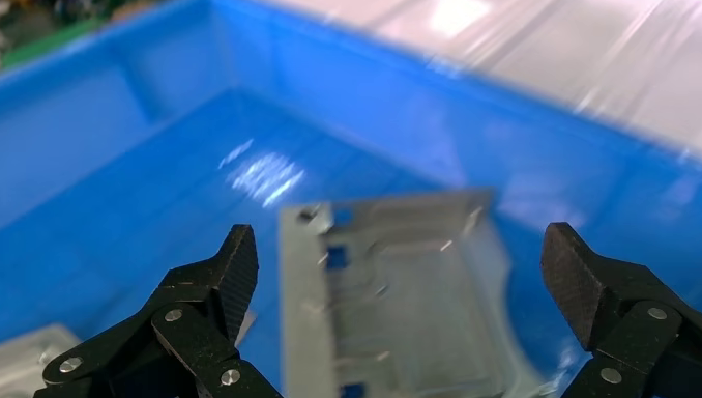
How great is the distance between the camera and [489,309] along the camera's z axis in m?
0.22

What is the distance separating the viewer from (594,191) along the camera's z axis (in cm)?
22.4

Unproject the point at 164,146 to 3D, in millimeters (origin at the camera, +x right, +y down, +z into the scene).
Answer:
(-136, -38, 334)

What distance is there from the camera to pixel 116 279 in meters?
0.26

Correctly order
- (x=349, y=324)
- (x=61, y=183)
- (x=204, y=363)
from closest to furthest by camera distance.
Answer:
(x=204, y=363) < (x=349, y=324) < (x=61, y=183)

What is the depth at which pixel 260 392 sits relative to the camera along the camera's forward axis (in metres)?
0.08

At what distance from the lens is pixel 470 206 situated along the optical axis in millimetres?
259

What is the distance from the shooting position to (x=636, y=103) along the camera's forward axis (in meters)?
0.33

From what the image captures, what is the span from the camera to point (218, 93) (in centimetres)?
37.3

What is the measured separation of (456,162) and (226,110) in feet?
0.62

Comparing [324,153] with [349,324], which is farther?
[324,153]

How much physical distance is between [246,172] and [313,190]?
0.05 meters

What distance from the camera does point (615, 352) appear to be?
3.44 inches

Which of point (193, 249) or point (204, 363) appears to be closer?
point (204, 363)

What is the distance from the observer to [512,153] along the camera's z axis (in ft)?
0.81

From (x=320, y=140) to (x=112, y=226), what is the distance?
0.482 feet

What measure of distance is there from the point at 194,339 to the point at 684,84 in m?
0.39

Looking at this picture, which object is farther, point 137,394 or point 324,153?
point 324,153

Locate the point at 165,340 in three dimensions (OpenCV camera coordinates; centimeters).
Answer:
(-4.1, 3.1, 10.0)

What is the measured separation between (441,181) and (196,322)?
0.21 m

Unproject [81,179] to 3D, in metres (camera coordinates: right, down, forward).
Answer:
(-0.185, -0.013, 0.315)

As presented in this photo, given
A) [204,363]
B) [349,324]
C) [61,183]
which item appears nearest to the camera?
[204,363]

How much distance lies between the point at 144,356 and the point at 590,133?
205 mm
